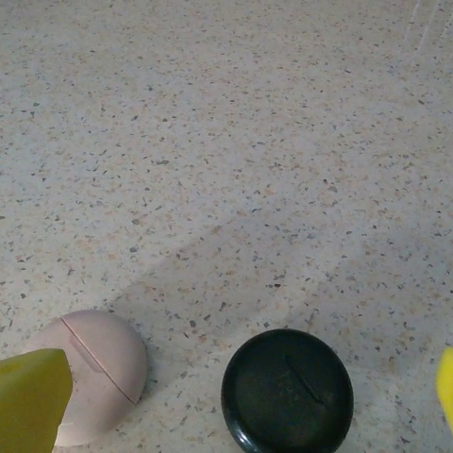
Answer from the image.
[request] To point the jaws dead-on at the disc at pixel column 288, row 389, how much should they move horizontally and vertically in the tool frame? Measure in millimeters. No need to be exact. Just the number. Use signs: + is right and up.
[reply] [13, -37]
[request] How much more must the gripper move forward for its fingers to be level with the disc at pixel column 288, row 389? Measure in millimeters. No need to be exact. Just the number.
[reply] 25
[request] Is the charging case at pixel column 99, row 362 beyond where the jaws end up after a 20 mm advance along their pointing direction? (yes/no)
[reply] yes
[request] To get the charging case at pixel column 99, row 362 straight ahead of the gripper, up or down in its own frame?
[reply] down
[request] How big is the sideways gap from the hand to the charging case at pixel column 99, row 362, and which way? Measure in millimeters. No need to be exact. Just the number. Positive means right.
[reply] -56
